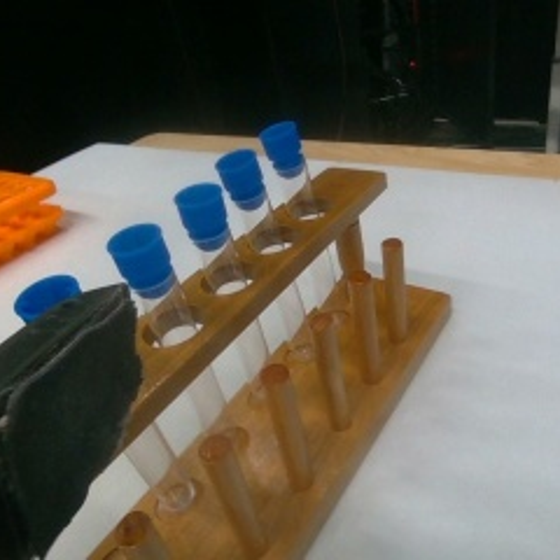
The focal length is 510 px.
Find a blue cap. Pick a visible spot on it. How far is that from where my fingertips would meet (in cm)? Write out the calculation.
Where the fingertips would meet: at (356, 309), depth ≈ 11.2 cm
Blue cap: at (239, 171), depth ≈ 18.6 cm
Ahead = object depth - fingertip depth = 18.6 - 11.2 = 7.4 cm
Right of the fingertips ≈ -3.7 cm
Down from the fingertips ≈ -4.6 cm
Distance = √(ahead² + right² + down²) = √(7.4² + (-3.7)² + (-4.6)²) = 9.5 cm
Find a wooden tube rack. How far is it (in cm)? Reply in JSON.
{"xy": [290, 509], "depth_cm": 19.0}
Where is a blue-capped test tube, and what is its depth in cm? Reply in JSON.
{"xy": [150, 453], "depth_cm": 17.1}
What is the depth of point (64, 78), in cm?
120.6
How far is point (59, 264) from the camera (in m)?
0.423
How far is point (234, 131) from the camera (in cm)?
178.2
